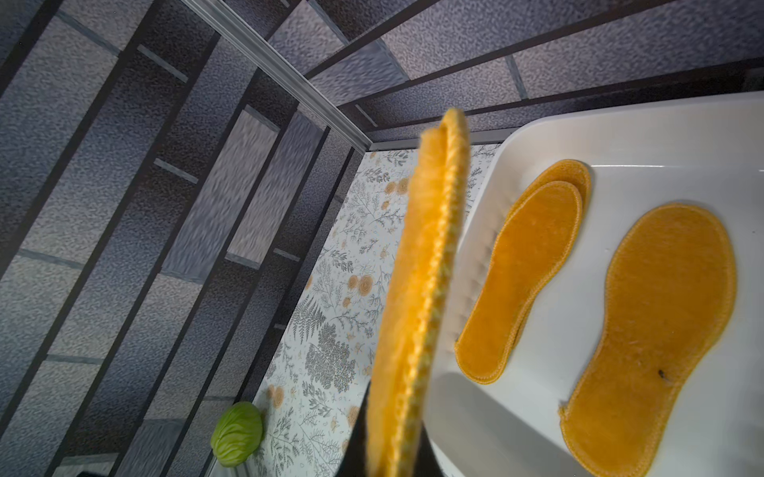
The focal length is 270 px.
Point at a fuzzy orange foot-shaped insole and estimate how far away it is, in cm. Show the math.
Pixel: (539, 231)
Edge pixels: (473, 380), (571, 160)
Span in pixels = √((571 - 473)² + (380 - 160)²) = 241 px
True span ≈ 27.4 cm
Depth = focal length × true span / span in pixels = 270 × 27.4 / 241 = 30.7 cm
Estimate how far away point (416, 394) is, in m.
0.066
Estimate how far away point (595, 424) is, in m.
0.235
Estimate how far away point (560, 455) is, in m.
0.248
